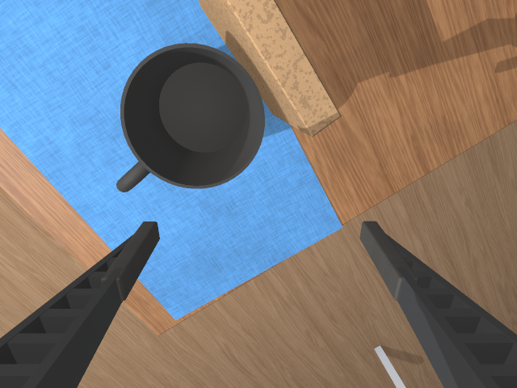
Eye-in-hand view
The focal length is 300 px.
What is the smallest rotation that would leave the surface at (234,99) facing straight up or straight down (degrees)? 0°
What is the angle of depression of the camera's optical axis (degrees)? 69°
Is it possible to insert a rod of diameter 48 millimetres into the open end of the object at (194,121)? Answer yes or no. yes
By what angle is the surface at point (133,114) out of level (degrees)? 90°
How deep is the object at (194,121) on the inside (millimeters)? 91 millimetres
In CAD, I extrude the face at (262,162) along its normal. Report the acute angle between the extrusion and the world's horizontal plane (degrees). 90°
